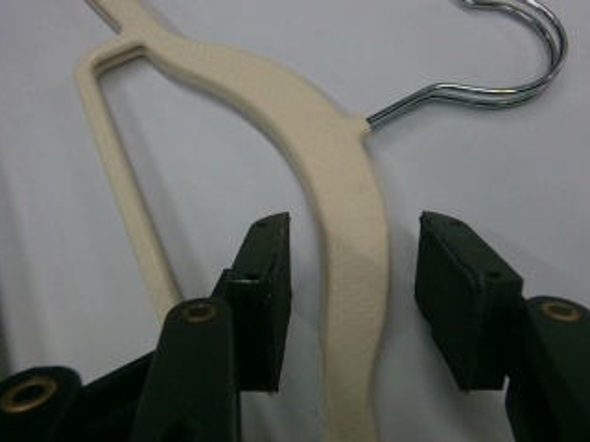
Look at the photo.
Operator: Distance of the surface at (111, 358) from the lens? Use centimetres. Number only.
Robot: 11.1
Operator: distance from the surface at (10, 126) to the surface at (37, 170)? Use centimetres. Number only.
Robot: 2.4
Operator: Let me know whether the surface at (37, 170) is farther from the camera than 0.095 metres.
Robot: Yep
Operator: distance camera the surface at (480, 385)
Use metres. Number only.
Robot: 0.071
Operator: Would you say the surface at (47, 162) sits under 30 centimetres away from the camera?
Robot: Yep
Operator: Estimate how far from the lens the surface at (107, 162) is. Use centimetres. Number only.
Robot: 13.2
